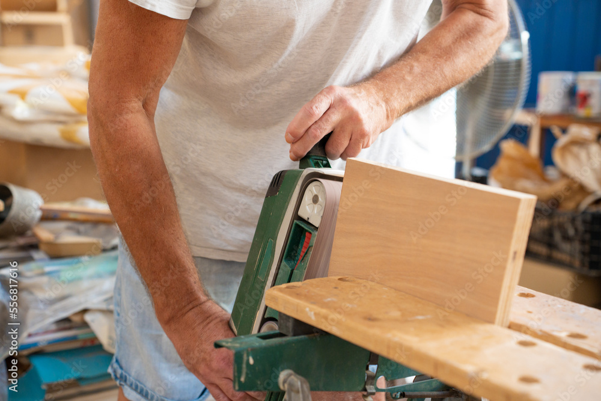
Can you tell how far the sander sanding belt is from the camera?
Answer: 96.6 cm
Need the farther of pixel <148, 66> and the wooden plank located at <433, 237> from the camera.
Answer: pixel <148, 66>
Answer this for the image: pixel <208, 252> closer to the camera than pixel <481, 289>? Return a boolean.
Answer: false
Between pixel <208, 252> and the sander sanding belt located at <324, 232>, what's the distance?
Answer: 39.1 cm
